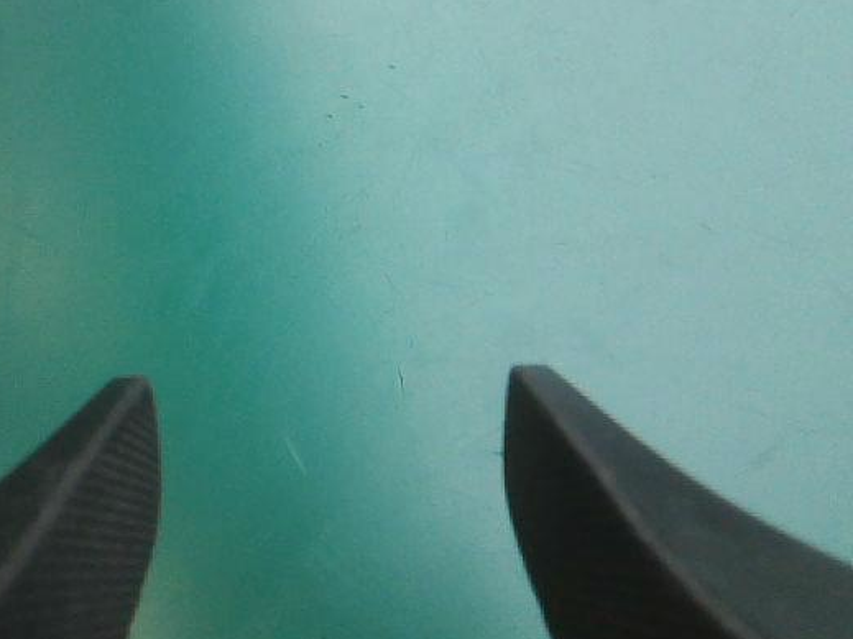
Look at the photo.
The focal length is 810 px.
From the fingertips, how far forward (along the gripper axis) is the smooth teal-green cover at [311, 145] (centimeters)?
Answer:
29
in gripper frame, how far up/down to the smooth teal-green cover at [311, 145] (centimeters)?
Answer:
down 4
